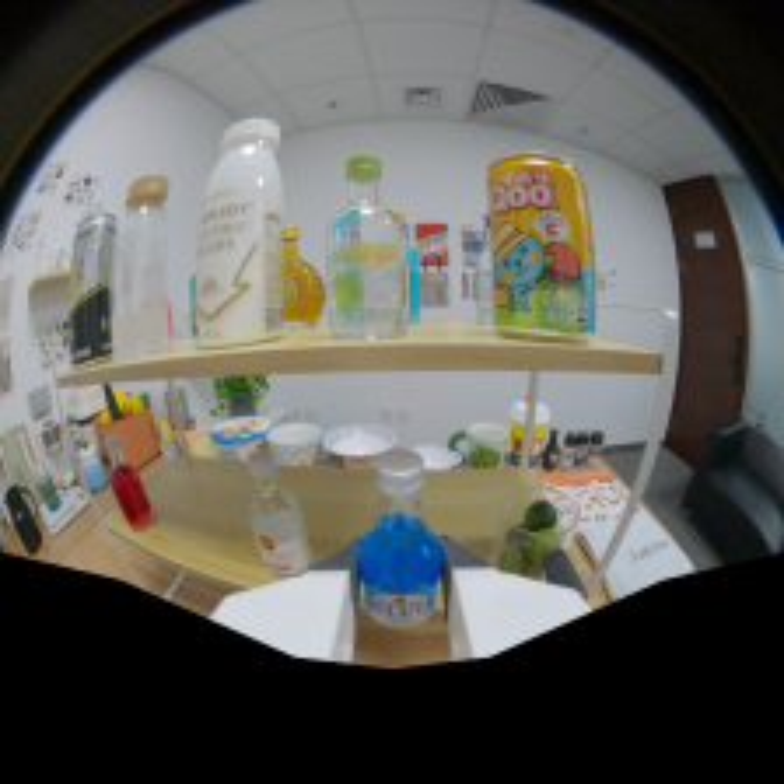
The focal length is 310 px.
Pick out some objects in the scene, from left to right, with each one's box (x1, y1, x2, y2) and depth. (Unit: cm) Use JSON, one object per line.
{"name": "white plastic bottle", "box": [196, 119, 284, 346], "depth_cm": 13.3}
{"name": "green potted plant", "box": [210, 374, 270, 416], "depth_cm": 133.5}
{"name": "clear glass bottle", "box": [248, 441, 312, 578], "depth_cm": 17.7}
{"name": "clear glass bottle", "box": [280, 228, 326, 329], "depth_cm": 24.2}
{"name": "white bowl", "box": [322, 424, 396, 469], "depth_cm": 59.7}
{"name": "clear glass bottle", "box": [326, 158, 410, 340], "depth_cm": 12.5}
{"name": "white bowl", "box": [413, 444, 462, 472], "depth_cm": 63.1}
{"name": "clear glass bottle", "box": [472, 217, 494, 326], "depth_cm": 21.9}
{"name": "yellow beverage can", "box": [486, 154, 595, 332], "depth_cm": 10.7}
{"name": "clear glass bottle", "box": [560, 430, 578, 472], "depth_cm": 59.9}

